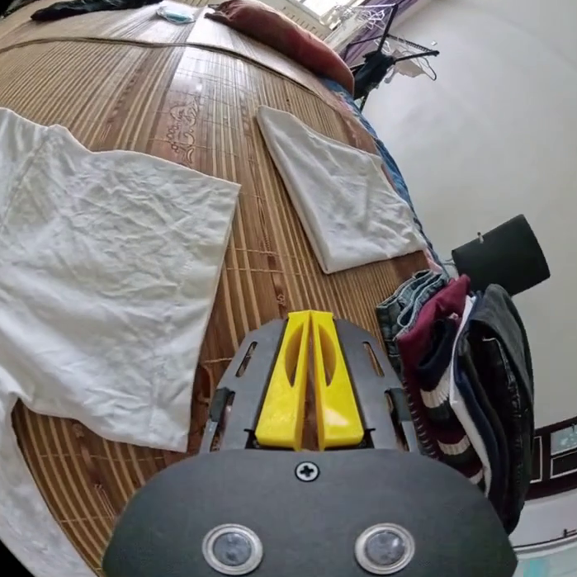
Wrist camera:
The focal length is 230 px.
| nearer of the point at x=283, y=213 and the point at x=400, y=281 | point at x=283, y=213 |
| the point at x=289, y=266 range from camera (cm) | 30.6 |
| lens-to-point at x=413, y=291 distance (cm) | 39.8 |
